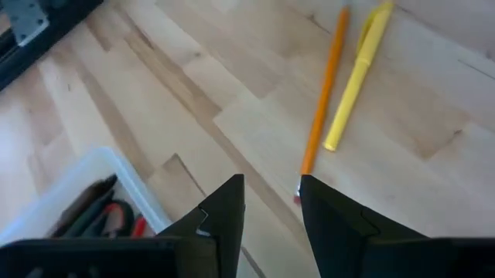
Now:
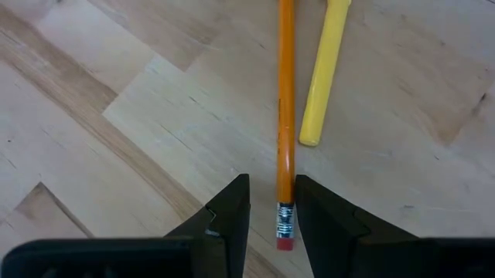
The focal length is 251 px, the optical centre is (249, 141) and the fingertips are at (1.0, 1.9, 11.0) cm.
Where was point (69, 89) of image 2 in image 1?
[196, 104]
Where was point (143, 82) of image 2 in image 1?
[236, 104]
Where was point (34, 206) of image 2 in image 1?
[171, 166]
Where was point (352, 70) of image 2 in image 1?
[366, 106]
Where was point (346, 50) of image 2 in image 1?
[364, 94]
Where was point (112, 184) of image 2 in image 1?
[213, 159]
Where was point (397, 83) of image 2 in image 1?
[396, 117]
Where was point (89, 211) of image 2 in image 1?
[199, 172]
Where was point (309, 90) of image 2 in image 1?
[335, 115]
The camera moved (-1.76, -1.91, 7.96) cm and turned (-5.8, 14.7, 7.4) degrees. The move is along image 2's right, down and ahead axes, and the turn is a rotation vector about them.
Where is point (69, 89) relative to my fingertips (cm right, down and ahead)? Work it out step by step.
Same point in image 1: (196, 104)
Lens distortion: small
Corrected for the turn = (196, 104) rotated by (5.8, -14.7, -7.4) degrees = (115, 85)
Disparity in x = 115 - 69 = 46 px
Pixels from centre = 115 - 249 = -134 px
Depth = (focal length * move right - pixels from centre * move ahead) / disparity = (251 * (-1.76) - (-134) * 7.96) / 46 = (-441.76 - (-1066.64)) / 46 = 624.88 / 46 = 13.6 cm
Right of the camera: about -9.9 cm
Down from the camera: about -2.9 cm
Offset = (right, down, depth) - fingertips = (-9.9, -2.9, 13.6) - (1.0, 1.9, 11.0) = (-10.9, -4.8, 2.6) cm
Is that point where the fingertips would close? no
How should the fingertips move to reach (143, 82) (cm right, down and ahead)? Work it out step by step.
Same point in image 1: (236, 104)
Lens distortion: small, but the shift is too small to rely on once the turn is undone
Depth: about 13.2 cm
Right of the camera = (x - centre x) * depth / focal length = (143 - 249) * 13.2 / 251 = -5.6 cm
Down from the camera = (y - centre y) * depth / focal length = (82 - 141) * 13.2 / 251 = -3.1 cm
Offset = (right, down, depth) - fingertips = (-5.6, -3.1, 13.2) - (1.0, 1.9, 11.0) = (-6.6, -5.0, 2.2) cm
Is that point where the fingertips would close? no
